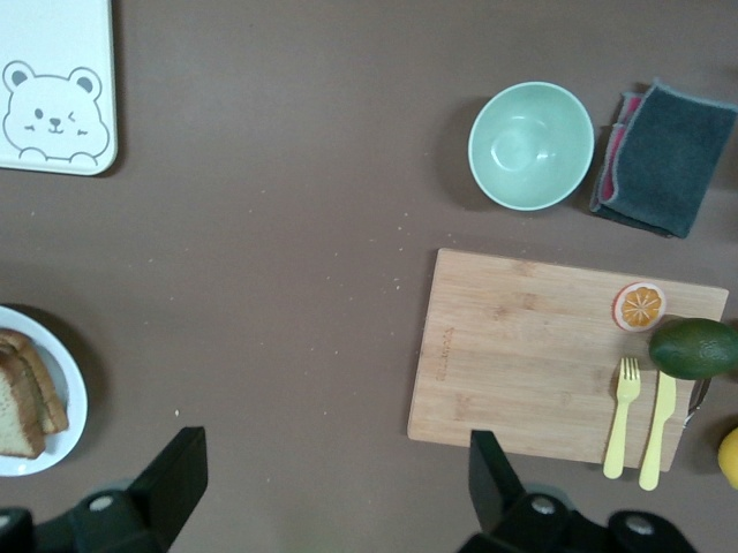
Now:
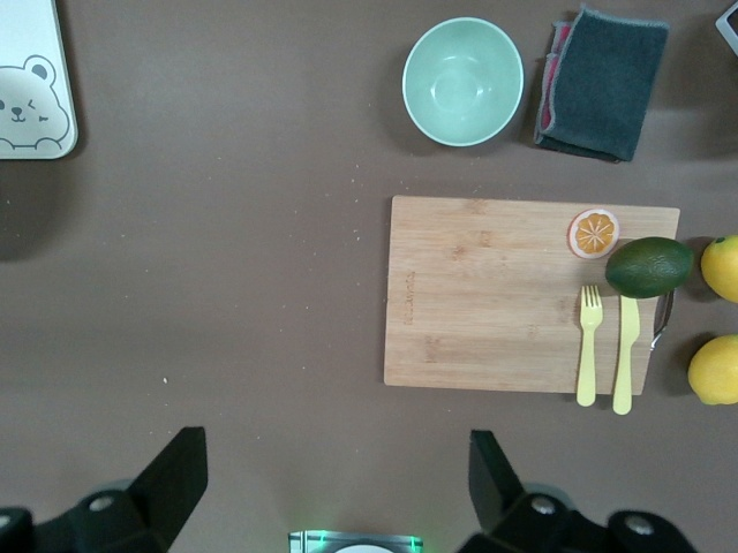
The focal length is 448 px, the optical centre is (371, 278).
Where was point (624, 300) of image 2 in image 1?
[663, 376]
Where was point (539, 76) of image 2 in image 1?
[602, 144]
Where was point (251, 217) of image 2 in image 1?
[289, 254]
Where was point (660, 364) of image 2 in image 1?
[690, 442]
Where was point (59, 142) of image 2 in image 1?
[96, 158]
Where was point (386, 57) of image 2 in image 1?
[449, 107]
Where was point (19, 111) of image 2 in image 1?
[57, 122]
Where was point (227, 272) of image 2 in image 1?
[257, 308]
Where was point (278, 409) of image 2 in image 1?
[293, 453]
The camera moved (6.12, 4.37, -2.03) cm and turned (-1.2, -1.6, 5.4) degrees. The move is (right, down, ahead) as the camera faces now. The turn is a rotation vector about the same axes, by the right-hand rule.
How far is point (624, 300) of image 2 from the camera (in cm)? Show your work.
Match in image 1: (663, 376)
Lens distortion: small
With the camera's turn undone = (663, 376) rotated by (1.2, 1.6, -5.4) degrees = (688, 339)
Disparity in x = 688 - 624 = 64 px
Pixels from centre = 688 - 371 = 317 px
Depth = (focal length * move right - pixels from centre * move ahead) / disparity = (448 * 6.12 - 317 * (-2.03)) / 64 = (2741.76 - (-643.51)) / 64 = 3385.27 / 64 = 52.9 cm
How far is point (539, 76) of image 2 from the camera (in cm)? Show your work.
Match in image 1: (602, 144)
Lens distortion: small
With the camera's turn undone = (602, 144) rotated by (1.2, 1.6, -5.4) degrees = (605, 109)
Disparity in x = 605 - 539 = 66 px
Pixels from centre = 605 - 371 = 234 px
Depth = (focal length * move right - pixels from centre * move ahead) / disparity = (448 * 6.12 - 234 * (-2.03)) / 66 = (2741.76 - (-475.02)) / 66 = 3216.78 / 66 = 48.7 cm
